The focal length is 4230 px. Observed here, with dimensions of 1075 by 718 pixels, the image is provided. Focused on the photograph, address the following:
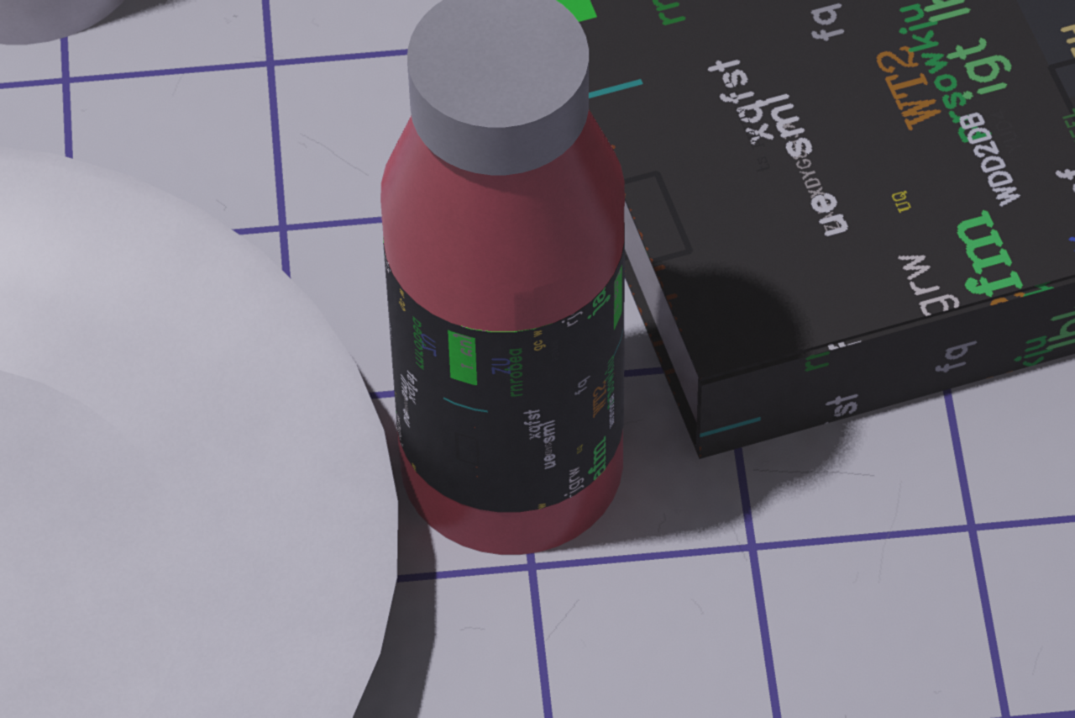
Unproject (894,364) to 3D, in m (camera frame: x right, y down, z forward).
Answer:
(0.067, 0.001, 0.794)

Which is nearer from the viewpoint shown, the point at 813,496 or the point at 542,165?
the point at 542,165

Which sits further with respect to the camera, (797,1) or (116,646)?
(797,1)

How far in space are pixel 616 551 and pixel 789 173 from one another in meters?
0.08

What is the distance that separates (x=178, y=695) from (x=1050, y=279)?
0.18m

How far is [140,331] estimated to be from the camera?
0.80 metres

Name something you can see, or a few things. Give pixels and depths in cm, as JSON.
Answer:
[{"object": "bottle", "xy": [505, 280], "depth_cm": 71.6}]

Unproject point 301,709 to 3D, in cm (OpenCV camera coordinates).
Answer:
(-4.2, 6.2, 74.9)

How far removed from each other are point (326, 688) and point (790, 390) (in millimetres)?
107

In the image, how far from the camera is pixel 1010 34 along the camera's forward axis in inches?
32.39

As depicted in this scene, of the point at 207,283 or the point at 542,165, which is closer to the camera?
the point at 542,165

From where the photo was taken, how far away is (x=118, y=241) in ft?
2.65

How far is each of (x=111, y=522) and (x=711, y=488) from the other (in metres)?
0.11

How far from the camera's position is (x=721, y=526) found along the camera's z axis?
79.1 centimetres

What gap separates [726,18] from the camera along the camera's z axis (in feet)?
2.71

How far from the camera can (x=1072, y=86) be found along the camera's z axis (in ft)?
2.67

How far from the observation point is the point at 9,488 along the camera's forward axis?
0.79 metres

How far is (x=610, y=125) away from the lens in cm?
81.1
